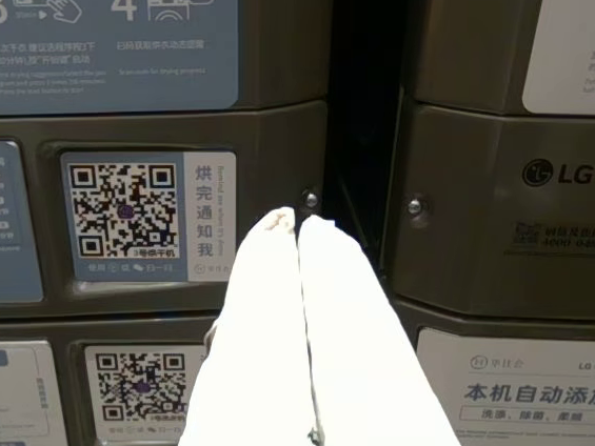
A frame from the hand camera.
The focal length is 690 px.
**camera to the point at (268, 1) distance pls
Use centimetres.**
The point at (268, 1) sits about 37.2 centimetres away.

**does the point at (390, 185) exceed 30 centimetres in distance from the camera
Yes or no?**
Yes.

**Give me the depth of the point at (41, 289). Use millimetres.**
That's 417 millimetres.

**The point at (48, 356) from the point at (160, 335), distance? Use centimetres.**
That's roughly 7.6 centimetres.

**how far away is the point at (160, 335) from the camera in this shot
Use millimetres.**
Close to 446 millimetres.

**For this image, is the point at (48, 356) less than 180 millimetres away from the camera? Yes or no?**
No.

